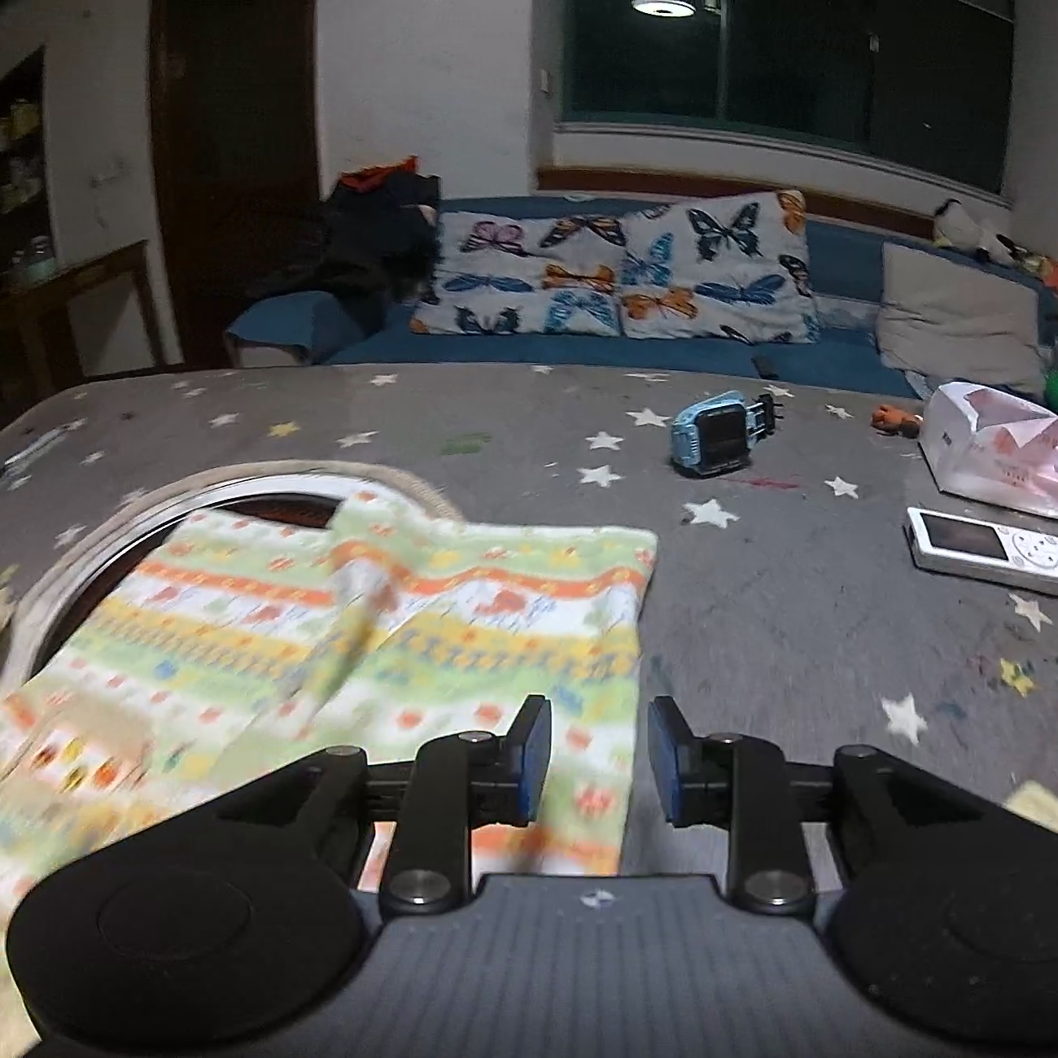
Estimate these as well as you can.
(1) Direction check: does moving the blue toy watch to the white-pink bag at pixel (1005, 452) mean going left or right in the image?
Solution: right
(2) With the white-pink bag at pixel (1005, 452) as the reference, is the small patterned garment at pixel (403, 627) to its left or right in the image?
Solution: left
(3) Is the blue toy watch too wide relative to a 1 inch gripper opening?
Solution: yes
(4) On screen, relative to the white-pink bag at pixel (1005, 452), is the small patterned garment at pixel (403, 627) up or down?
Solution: down
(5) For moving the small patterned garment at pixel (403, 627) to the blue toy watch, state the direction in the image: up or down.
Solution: up
